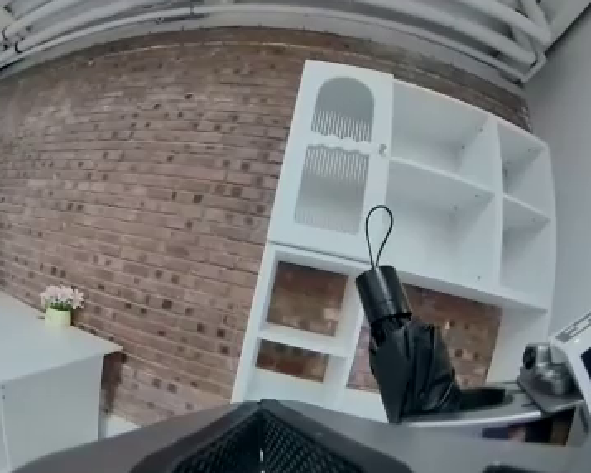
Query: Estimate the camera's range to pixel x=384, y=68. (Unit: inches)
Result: I'd estimate 45.9 in.
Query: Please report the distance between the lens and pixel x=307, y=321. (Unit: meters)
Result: I'd say 0.912 m.
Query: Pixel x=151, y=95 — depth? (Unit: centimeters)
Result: Pixel x=151, y=95 sits about 109.8 cm away.
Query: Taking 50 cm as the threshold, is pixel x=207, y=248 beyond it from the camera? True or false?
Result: True.
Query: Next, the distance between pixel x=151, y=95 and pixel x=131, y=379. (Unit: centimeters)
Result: Just about 141.0 cm.
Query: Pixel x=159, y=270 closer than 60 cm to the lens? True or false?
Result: False.
